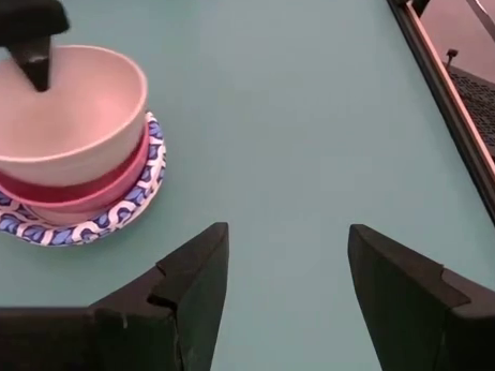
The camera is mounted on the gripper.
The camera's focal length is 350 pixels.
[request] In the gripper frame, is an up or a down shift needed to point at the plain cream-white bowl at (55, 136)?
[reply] Move down.
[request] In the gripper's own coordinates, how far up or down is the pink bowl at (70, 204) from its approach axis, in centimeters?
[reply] Move 6.7 cm down.
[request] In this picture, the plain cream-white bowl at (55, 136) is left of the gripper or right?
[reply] Left, I think.
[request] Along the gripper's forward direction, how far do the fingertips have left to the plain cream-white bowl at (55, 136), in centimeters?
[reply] Close to 23.6 cm.
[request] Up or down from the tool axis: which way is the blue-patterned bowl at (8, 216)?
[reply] The gripper should go down.
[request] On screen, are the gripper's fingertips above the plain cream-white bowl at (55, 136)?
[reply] No.
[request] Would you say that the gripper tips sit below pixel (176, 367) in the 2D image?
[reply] No.
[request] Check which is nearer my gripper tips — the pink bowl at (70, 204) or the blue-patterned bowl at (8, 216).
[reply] The pink bowl sits closer.
